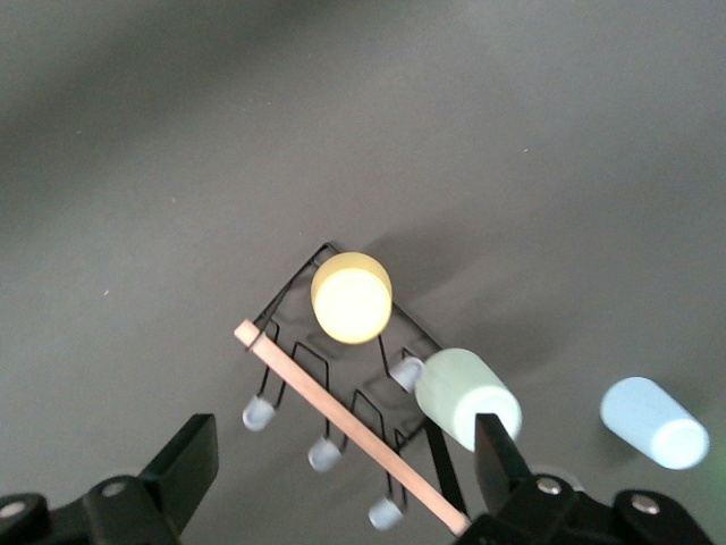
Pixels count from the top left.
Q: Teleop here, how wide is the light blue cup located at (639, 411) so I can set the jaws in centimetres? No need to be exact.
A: The width of the light blue cup located at (639, 411) is 6 centimeters.
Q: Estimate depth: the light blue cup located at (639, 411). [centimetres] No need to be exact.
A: The light blue cup located at (639, 411) has a depth from the camera of 46 centimeters.
